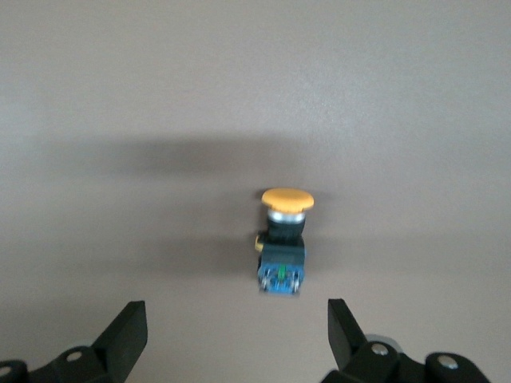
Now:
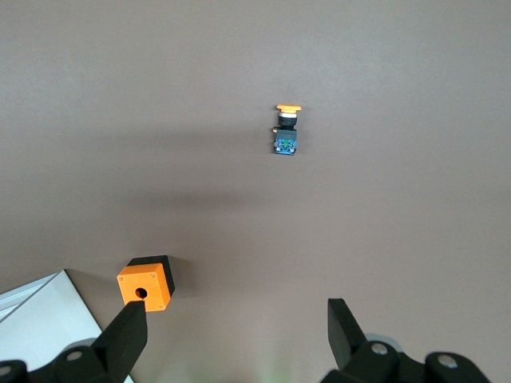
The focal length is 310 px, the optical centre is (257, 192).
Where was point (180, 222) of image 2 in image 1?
out of view
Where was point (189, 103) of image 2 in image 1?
[89, 186]
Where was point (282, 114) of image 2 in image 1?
[274, 214]
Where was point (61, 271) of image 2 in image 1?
out of view
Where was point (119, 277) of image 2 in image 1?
out of view
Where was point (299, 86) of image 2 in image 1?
[306, 154]
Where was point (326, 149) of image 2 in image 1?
[361, 272]
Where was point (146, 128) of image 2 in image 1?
[7, 233]
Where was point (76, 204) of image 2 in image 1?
out of view
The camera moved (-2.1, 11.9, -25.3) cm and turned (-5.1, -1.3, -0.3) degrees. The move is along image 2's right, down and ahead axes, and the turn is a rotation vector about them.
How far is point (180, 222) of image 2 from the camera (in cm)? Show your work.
Match in image 1: out of view, so can't triangulate
Depth by eye ≈ 57.0 cm
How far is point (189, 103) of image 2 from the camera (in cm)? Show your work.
Match in image 1: (89, 186)
Lens distortion: small
Corrected for the turn = (89, 186) rotated by (5.1, 1.3, 0.3) degrees = (97, 158)
Disparity in x = 97 - 189 = -92 px
Pixels from centre = 97 - 257 = -160 px
Depth = (focal length × move right - pixels from centre × move ahead) / disparity = (310 × (-2.1) - (-160) × (-25.3)) / (-92) = (-651 - 4048) / (-92) = -4699 / (-92) = 51.1 cm
